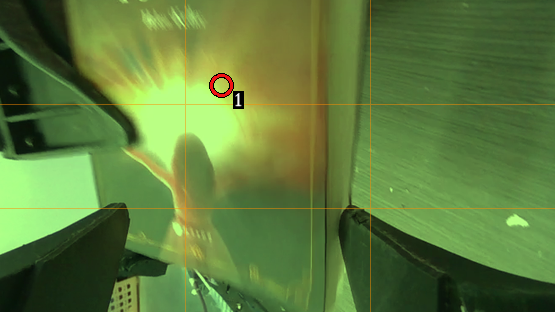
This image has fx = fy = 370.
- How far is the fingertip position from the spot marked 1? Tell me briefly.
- Estimated at 2.0 inches.
